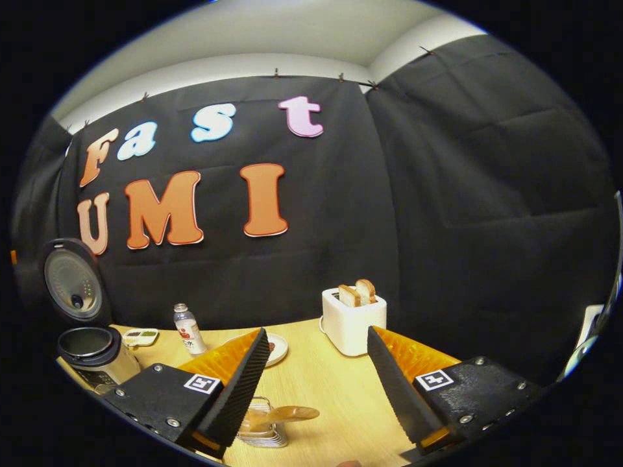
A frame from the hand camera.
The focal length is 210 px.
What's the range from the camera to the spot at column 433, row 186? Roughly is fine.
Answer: Somewhere near 66 centimeters.
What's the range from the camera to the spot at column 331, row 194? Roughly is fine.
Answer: Somewhere near 80 centimeters.
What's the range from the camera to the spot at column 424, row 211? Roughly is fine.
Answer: Somewhere near 71 centimeters.
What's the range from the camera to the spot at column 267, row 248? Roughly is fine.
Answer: Somewhere near 73 centimeters.
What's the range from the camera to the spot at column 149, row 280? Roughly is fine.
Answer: Somewhere near 61 centimeters.
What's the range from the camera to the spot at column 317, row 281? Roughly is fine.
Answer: Somewhere near 78 centimeters.
